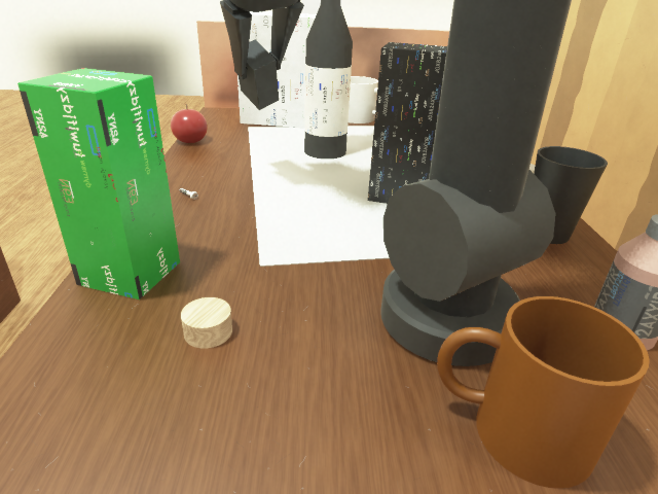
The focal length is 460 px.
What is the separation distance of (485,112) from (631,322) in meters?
0.244

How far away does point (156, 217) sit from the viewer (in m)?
0.455

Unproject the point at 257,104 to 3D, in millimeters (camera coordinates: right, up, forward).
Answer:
(-102, 203, 659)

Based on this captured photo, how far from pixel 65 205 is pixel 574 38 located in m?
1.021

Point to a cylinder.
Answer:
[207,322]

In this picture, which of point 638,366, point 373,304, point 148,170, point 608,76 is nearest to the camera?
point 638,366

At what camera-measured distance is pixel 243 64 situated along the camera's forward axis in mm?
602

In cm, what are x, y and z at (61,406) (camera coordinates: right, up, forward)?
(-19.8, -11.8, 34.2)

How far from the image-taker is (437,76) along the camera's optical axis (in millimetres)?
563

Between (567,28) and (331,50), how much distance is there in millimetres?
610

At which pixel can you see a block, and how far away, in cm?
(260, 76), 61.9 cm

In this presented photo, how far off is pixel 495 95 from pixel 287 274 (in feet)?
0.925

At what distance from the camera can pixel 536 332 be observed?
0.336 m

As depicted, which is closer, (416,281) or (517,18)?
(517,18)

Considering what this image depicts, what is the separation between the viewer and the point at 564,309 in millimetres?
323

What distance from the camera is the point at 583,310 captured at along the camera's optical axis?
0.317 m

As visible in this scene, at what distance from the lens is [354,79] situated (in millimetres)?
1044

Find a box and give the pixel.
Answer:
(105, 176)

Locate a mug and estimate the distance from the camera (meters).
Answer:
(544, 401), 0.272 meters

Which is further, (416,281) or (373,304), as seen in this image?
(373,304)

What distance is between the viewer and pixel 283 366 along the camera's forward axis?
38.4cm
